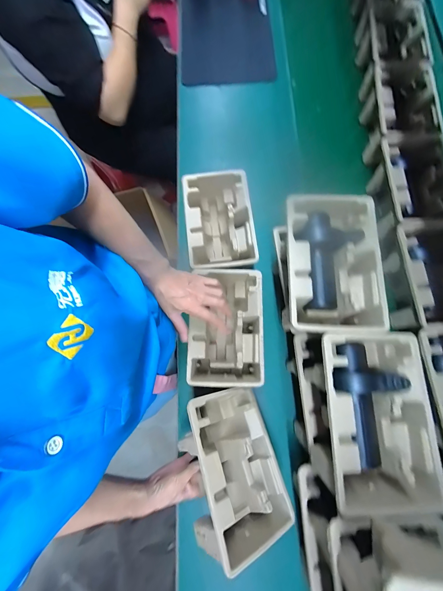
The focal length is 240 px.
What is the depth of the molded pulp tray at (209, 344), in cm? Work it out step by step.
Endpoints: (225, 269), (225, 388)
Physical size ~ 25.8 cm
Size in the image = 388 - 269 = 119 px
Distance = focal length * physical size / size in the image = 240 * 25.8 / 119 = 52.0 cm
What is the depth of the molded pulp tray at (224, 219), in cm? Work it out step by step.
Endpoints: (214, 171), (224, 267)
Physical size ~ 23.5 cm
Size in the image = sqrt((224 - 214)**2 + (267 - 171)**2) = 97 px
Distance = focal length * physical size / size in the image = 240 * 23.5 / 97 = 58.1 cm
